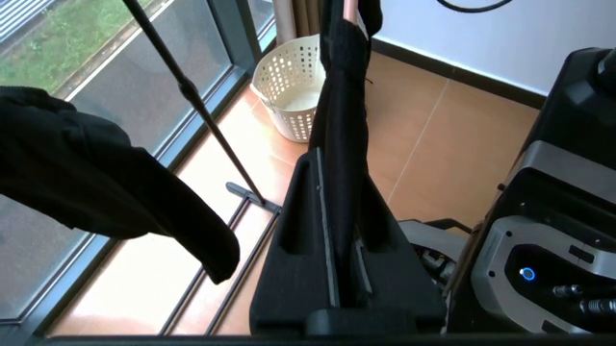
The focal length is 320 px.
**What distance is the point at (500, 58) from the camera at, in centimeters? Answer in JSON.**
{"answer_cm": 138.8}

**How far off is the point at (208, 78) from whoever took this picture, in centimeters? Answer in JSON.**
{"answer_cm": 150.9}

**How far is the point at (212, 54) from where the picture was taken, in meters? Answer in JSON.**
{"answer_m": 1.465}

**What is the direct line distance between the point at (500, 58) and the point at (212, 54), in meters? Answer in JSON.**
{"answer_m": 1.324}

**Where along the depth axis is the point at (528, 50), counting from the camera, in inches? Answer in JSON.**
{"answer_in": 51.1}

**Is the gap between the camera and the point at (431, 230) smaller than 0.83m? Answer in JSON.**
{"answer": false}

